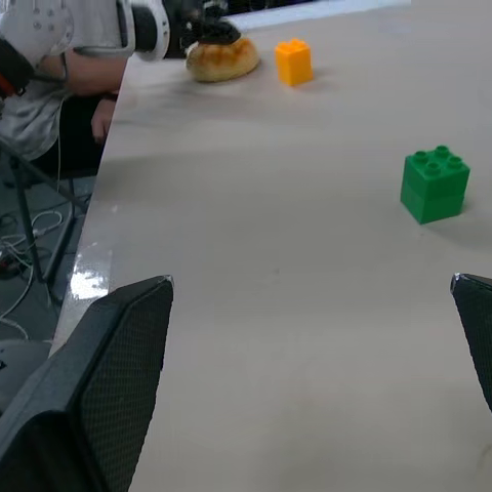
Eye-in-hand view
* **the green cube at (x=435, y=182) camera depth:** 25.3 centimetres.
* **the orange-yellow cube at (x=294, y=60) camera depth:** 45.7 centimetres.
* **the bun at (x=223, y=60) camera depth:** 50.0 centimetres.
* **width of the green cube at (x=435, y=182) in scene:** 4.1 centimetres.
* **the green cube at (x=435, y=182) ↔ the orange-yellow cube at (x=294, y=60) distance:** 27.6 centimetres.
